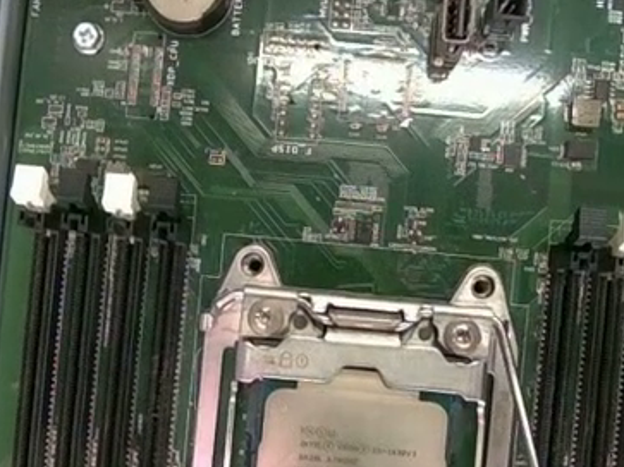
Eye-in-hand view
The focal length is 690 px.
Question: How far does the cpu at x=348, y=464 lie from the point of view of this shot?
Answer: I'd estimate 15.3 cm.

Question: How far does point x=16, y=363 lie from the point of view of this shot?
Answer: I'd estimate 16.3 cm.

Question: How far does point x=537, y=261 lie from the point of view of this shot?
Answer: I'd estimate 16.5 cm.

Question: How far does point x=26, y=19 lie from the point of view of this shot?
Answer: I'd estimate 17.5 cm.

Question: How far does point x=578, y=356 lie from the point of view of this shot?
Answer: I'd estimate 16.0 cm.

Question: How far does point x=93, y=297 lie from the point of view of this shot?
Answer: I'd estimate 16.3 cm.

Question: Can you estimate how far the cpu at x=348, y=464 is from point x=537, y=261?
Answer: I'd say 6.7 cm.

